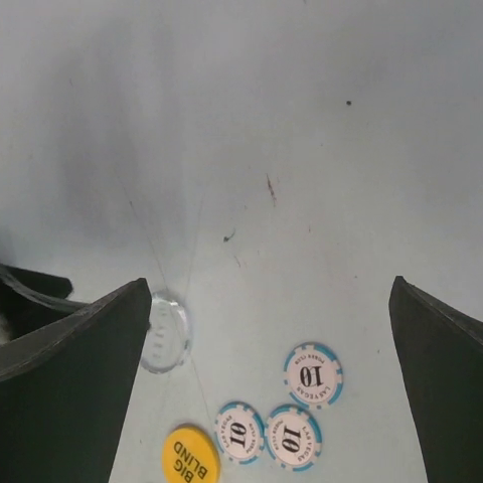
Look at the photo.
- How far are you from the yellow disc? Measure from the fingertips. Answer in cm. Tell me briefly.
- Around 22.0 cm to the yellow disc.
